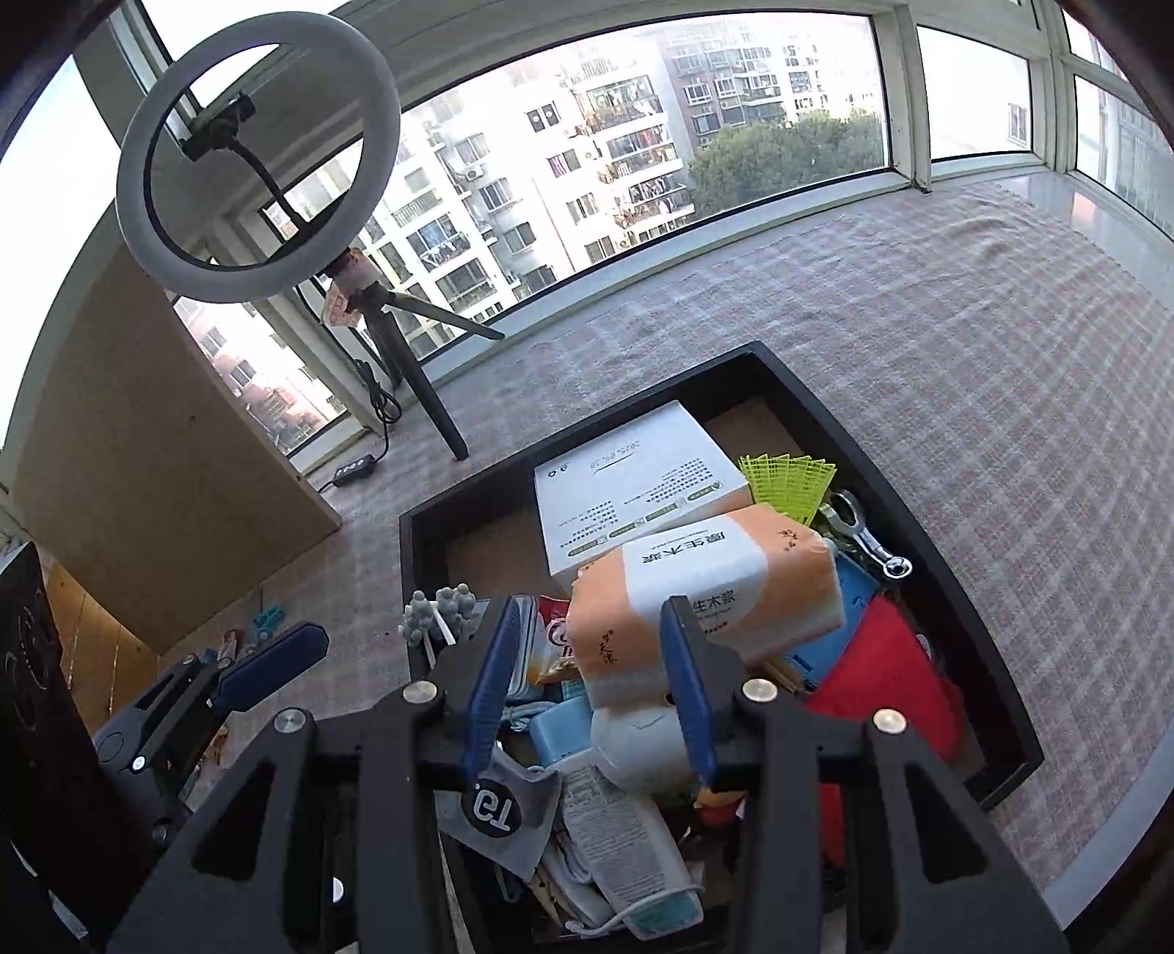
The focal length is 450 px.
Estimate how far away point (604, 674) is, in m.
0.16
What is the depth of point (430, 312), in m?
0.41
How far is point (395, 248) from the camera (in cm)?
43.0
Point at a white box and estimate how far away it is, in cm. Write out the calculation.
Location: (654, 475)
Opposite edges: (543, 534), (719, 448)
Size in the image = √((719 - 543)² + (534 - 448)²) = 196 px
True size ≈ 11.9 cm
Depth = focal length × true size / size in the image = 450 × 11.9 / 196 = 27.3 cm
